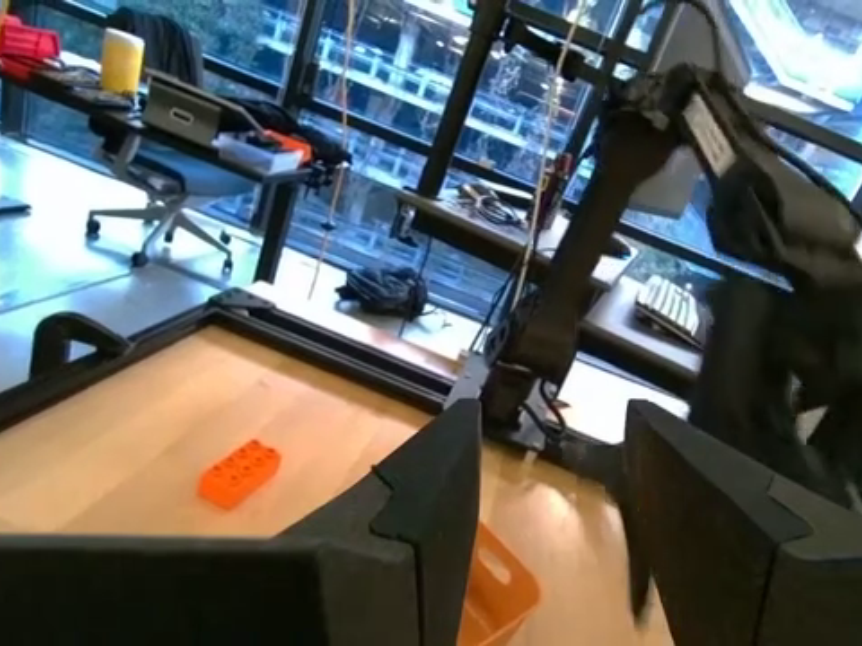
Input: In the picture from the camera on the wrist, what's the up/down difference between the orange block at (245, 469) and the gripper's direction line? Roughly is fine.
Output: down: 22 centimetres
Input: Lateral shift needed to align the end effector with the orange block at (245, 469)? Roughly is fine.
Output: left: 22 centimetres
Input: Looking down the gripper's axis, how far ahead of the tips is the orange block at (245, 469)? Roughly is fine.
Output: 31 centimetres
